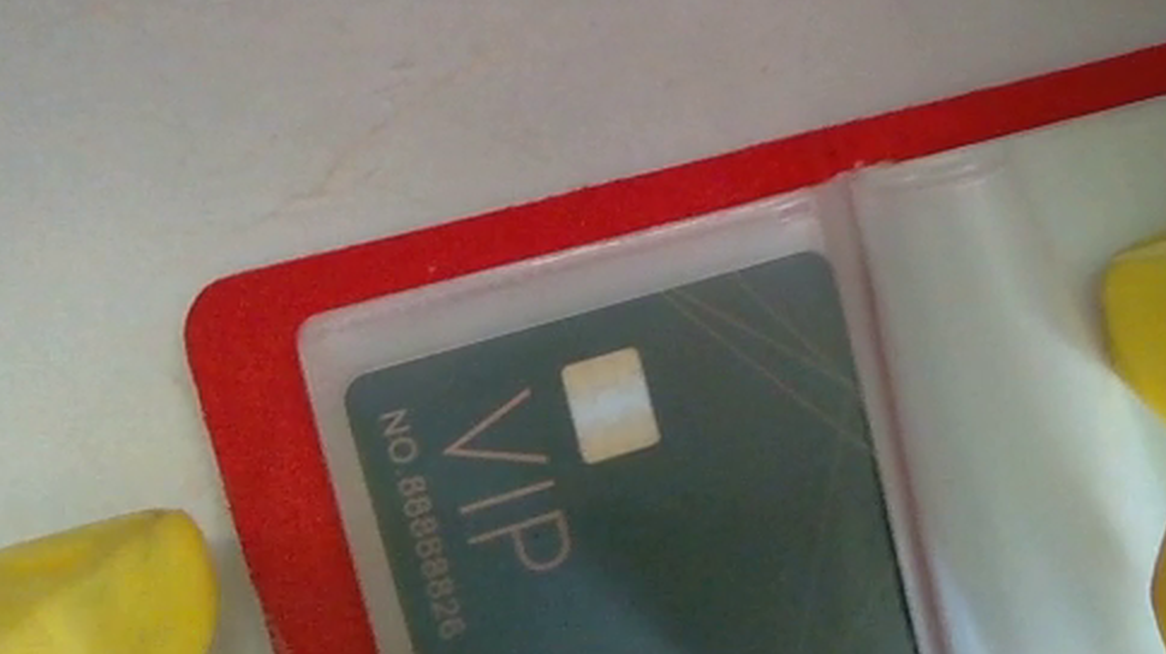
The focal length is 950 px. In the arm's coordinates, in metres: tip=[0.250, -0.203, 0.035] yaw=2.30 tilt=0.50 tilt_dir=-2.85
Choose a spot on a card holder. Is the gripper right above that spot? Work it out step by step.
Card holder: at (256, 424)
Spot straight below the gripper: (648, 505)
Gap right in the image ~ -0.043 m
Gap up in the image ~ 0.012 m
Image right, in the arm's axes = (cos(yaw), sin(yaw)) = (cos(2.30), sin(2.30)) = (-0.666, 0.746)
Image up, in the arm's axes = (-sin(yaw), cos(yaw)) = (-0.746, -0.666)
Move = gap right * image right + gap up * image up = -0.043 * (-0.666, 0.746) + 0.012 * (-0.746, -0.666) = (0.020, -0.040) m
Goal = tip + move = (0.250, -0.203) + (0.020, -0.040) = (0.270, -0.243) m
Length of the move = sqrt(0.020**2 + (-0.040)**2) = 0.045 m
Lined up (within 0.02 m)? 0.045 >= 0.02, so no
